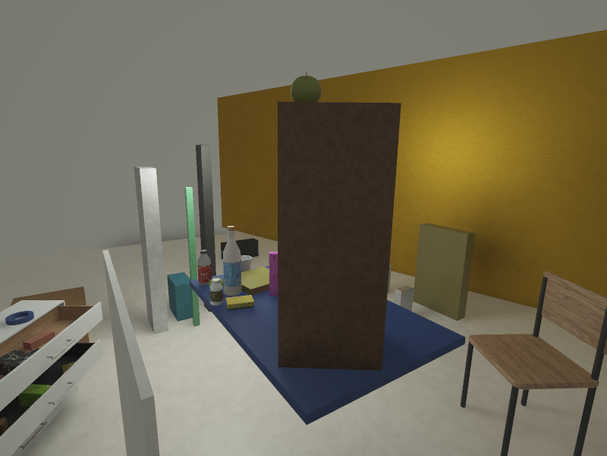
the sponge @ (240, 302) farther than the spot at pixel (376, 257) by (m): 0.4
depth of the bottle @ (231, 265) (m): 1.4
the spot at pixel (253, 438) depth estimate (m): 1.8
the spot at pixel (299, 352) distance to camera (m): 1.0
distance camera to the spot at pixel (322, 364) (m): 1.0
